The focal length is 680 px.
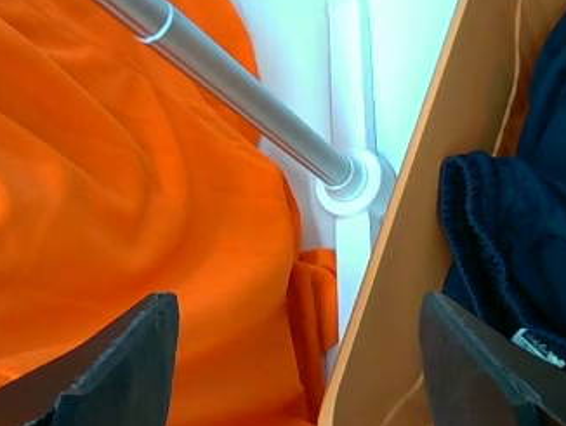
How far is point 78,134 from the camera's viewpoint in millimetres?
352

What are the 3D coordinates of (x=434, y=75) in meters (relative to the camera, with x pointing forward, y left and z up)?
(0.351, -0.079, 0.071)

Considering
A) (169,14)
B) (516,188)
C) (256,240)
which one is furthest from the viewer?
(256,240)

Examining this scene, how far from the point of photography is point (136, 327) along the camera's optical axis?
0.396ft

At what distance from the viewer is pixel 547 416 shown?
0.261 feet

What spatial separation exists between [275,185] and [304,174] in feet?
0.280

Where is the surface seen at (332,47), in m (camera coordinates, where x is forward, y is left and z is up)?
(0.582, -0.043, 0.141)

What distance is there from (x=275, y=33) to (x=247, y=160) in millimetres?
210

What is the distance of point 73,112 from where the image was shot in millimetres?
349

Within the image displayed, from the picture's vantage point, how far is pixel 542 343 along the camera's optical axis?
36.2 cm

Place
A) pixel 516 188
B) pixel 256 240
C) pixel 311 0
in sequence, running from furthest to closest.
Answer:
pixel 311 0
pixel 256 240
pixel 516 188

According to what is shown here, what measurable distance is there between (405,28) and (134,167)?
0.978 ft

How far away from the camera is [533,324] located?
355 mm

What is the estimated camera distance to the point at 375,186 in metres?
0.511

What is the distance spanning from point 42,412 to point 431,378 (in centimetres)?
8.3

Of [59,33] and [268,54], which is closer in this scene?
[59,33]

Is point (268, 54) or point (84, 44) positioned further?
point (268, 54)

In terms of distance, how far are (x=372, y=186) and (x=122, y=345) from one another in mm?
413

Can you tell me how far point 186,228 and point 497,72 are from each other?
212mm

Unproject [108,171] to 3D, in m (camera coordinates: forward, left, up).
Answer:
(0.363, 0.092, 0.022)

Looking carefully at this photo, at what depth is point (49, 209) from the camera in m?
0.317

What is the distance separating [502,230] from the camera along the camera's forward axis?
373 millimetres

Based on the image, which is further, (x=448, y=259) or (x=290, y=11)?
(x=290, y=11)
